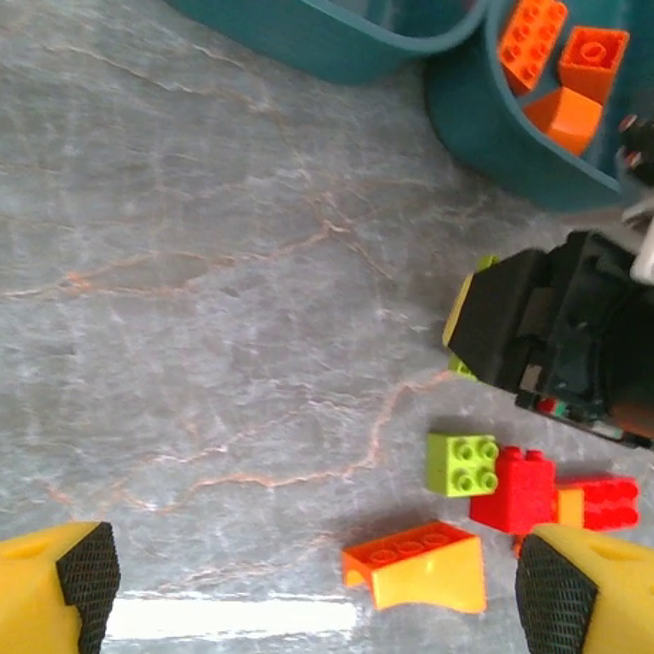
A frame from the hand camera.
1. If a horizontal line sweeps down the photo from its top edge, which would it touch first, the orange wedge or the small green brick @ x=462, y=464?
The small green brick
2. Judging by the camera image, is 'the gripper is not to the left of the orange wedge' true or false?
False
